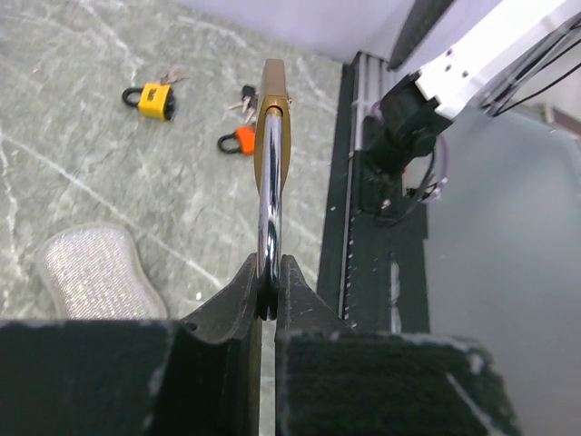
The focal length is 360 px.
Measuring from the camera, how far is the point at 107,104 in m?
0.48

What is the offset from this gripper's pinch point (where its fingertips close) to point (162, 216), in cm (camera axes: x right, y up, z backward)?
(-14.7, 2.2, -27.7)

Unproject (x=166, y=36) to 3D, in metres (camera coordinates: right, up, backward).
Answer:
(-0.204, 0.304, -0.584)

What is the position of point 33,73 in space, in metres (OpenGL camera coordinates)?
(-0.346, 0.199, -0.475)

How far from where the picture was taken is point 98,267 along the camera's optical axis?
0.36m

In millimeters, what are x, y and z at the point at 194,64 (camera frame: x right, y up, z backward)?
(-153, 251, -570)

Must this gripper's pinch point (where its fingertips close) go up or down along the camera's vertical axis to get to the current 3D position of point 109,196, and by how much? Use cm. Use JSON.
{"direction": "up", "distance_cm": 4.6}

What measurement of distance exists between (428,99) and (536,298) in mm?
347

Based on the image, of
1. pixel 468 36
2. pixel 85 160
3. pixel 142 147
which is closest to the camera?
pixel 468 36

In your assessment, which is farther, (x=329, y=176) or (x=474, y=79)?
(x=329, y=176)

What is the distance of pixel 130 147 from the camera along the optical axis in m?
0.46

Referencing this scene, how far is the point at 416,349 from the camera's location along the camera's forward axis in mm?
33

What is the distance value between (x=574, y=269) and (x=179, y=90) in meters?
0.70

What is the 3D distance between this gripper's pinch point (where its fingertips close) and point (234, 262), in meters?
0.28

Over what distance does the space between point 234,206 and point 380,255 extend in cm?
20.7

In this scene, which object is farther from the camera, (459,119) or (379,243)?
(459,119)

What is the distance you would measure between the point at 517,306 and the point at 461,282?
3.74 inches

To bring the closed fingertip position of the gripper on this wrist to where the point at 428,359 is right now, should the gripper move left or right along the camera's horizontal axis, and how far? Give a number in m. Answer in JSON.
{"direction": "right", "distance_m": 0.019}

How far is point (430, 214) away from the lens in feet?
1.80

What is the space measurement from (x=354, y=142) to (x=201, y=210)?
0.28 meters

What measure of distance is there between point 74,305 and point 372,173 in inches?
16.63

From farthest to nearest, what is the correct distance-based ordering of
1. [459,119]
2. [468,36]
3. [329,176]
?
[459,119], [329,176], [468,36]

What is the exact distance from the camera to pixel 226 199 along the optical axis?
46.3cm

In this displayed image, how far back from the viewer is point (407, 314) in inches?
17.71

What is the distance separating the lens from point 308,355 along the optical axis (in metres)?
0.03

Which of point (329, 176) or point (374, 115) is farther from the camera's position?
point (374, 115)

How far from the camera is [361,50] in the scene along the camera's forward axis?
71.8 centimetres
